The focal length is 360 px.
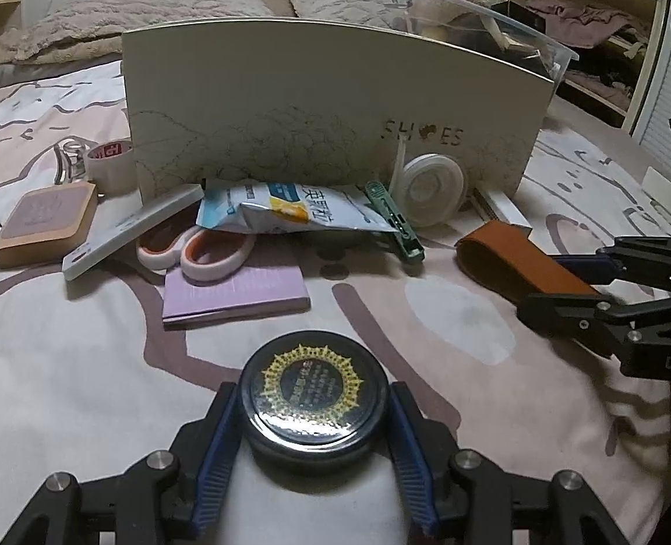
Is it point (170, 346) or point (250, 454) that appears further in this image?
point (170, 346)

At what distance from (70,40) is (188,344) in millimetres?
890

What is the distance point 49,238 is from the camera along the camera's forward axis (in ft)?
0.497

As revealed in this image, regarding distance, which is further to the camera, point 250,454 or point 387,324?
point 387,324

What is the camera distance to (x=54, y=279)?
145mm

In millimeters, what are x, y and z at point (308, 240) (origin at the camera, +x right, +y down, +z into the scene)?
(-15, -17, 193)

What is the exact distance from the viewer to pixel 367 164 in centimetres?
22.8

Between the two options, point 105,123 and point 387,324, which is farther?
point 105,123

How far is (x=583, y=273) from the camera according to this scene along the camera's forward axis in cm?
18.3

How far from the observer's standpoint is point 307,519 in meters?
0.087

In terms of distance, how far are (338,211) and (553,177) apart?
35.5cm

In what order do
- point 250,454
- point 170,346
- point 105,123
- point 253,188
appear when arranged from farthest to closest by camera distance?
point 105,123, point 253,188, point 170,346, point 250,454

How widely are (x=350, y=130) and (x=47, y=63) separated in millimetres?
846

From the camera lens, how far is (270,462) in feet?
0.322

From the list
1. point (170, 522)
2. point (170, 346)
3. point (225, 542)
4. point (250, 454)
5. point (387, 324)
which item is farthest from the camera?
point (387, 324)

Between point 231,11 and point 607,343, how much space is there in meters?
0.985

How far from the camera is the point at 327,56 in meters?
0.172

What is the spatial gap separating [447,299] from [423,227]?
69 mm

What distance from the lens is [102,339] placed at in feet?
0.408

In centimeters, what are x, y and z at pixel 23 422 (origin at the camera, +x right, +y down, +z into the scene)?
(-11.4, 5.3, 8.5)

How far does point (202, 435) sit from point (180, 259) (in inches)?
3.74

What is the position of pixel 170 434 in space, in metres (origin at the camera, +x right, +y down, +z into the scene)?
(-0.054, 0.053, 0.100)

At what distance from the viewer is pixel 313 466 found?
0.303 ft
